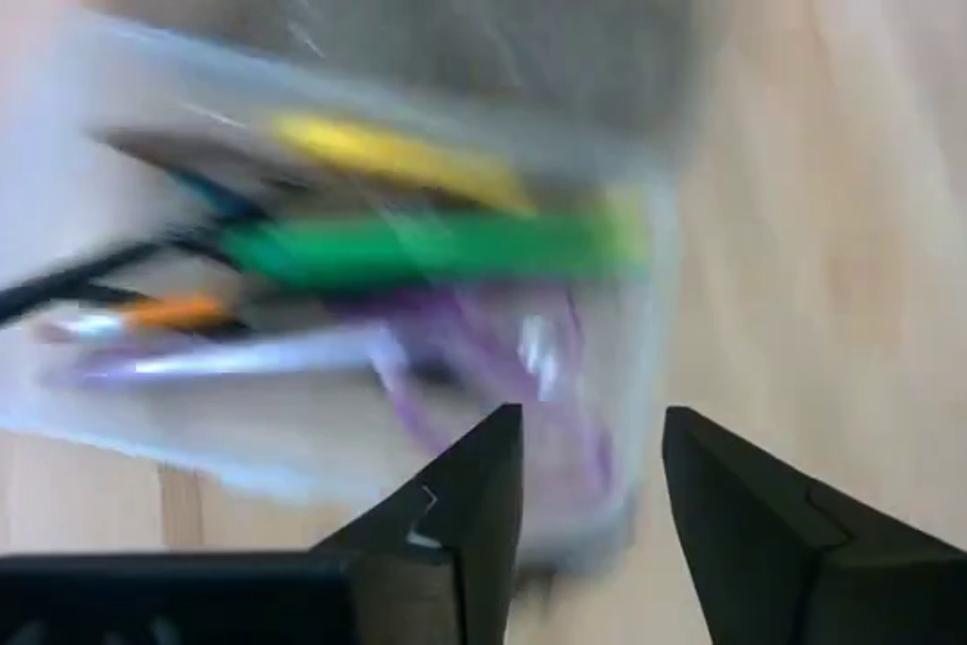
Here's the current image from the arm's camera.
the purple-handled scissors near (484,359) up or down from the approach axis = down
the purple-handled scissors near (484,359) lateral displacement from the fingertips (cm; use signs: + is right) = -3.2
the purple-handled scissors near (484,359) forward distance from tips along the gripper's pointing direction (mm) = 106
